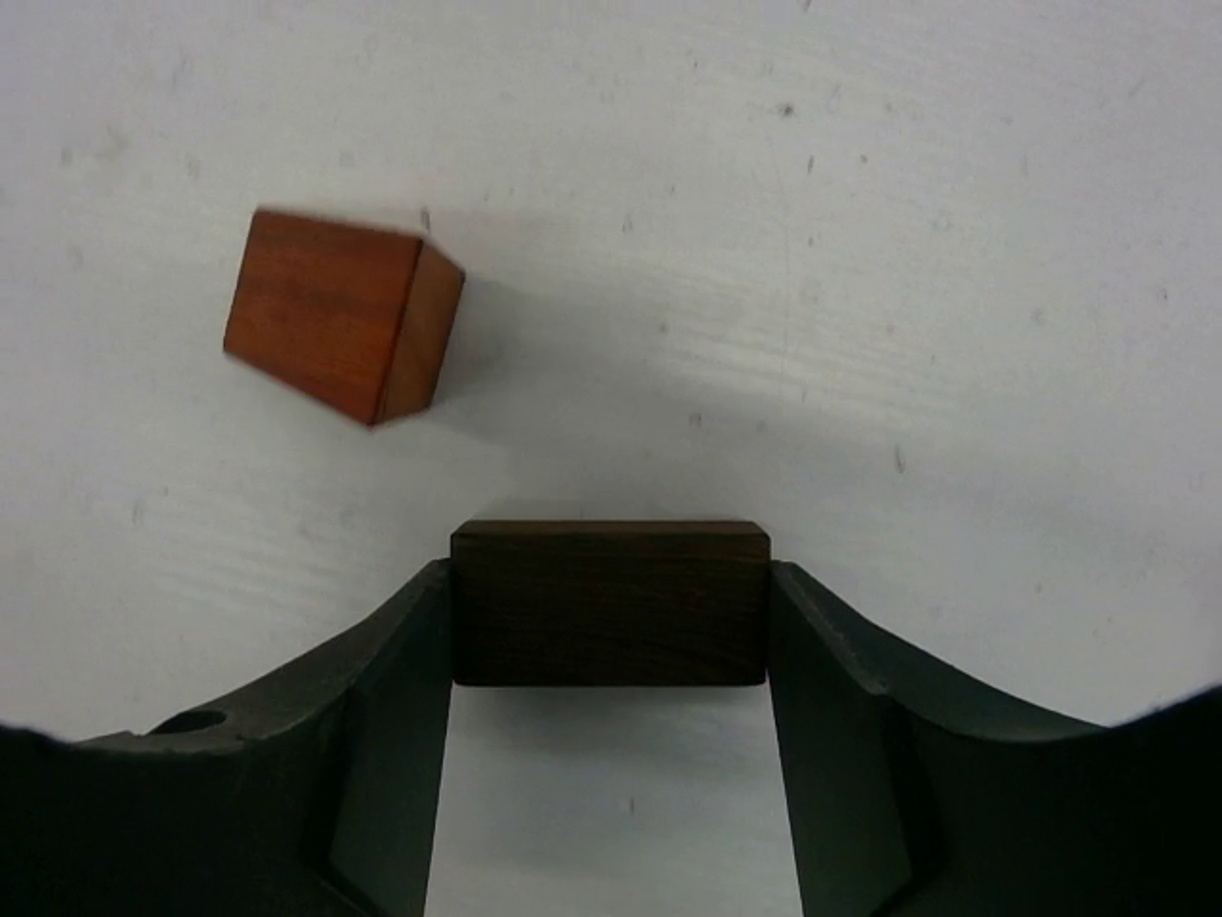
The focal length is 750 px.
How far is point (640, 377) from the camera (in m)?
0.149
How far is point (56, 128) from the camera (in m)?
0.131
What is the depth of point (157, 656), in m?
0.151
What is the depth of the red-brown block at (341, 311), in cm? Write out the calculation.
Real size ≈ 2.9 cm
Opposite edges: (319, 402), (364, 224)
Size in pixels = √((364 - 319)² + (402 - 224)²) = 184 px
Depth = focal length · real size / size in pixels = 750 · 2.9 / 184 = 11.8 cm
